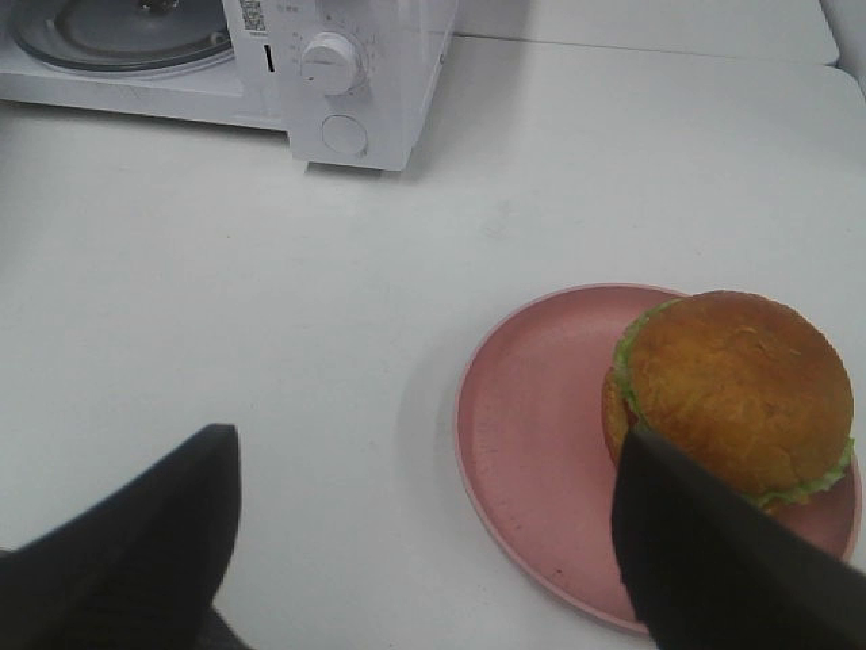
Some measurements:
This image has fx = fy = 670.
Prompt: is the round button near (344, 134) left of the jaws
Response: yes

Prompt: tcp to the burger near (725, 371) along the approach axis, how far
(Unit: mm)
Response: 151 mm

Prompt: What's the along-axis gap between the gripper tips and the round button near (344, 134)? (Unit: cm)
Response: 41.0 cm

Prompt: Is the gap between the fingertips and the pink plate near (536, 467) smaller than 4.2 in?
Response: no

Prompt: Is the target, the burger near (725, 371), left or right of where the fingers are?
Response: right

